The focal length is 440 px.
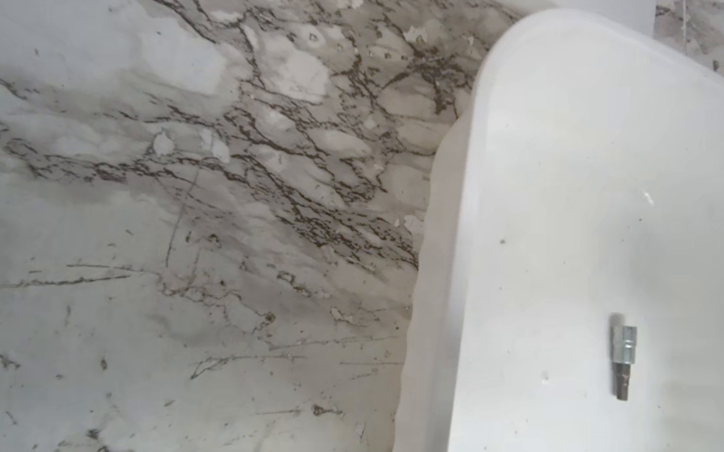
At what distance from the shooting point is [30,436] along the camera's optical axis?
0.482 ft

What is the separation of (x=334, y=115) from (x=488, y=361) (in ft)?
0.399

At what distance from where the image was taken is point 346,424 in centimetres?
17.0

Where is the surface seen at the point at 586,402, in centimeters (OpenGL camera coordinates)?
(10.9, -8.0, -19.7)

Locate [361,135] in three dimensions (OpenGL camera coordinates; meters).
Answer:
(0.001, 0.036, -0.195)

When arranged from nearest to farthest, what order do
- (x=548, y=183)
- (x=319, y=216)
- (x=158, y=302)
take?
1. (x=158, y=302)
2. (x=319, y=216)
3. (x=548, y=183)

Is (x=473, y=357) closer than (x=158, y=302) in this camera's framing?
No

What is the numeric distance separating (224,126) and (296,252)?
0.054 metres

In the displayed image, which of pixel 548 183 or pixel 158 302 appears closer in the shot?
pixel 158 302

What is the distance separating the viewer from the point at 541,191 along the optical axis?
21.0cm

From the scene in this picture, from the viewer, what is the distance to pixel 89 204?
0.537 feet

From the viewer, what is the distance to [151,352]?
0.523 ft

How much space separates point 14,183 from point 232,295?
0.253 ft

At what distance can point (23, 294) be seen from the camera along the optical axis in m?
0.154

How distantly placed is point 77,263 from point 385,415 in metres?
0.123

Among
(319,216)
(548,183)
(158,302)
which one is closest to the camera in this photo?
(158,302)

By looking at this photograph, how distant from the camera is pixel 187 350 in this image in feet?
0.532

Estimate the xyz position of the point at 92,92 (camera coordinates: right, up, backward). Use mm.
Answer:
(-95, 44, -171)

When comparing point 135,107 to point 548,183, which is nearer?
point 135,107

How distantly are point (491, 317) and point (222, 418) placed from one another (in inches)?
4.60

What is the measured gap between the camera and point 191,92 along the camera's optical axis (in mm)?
180

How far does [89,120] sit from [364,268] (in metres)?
0.111

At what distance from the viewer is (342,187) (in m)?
0.188
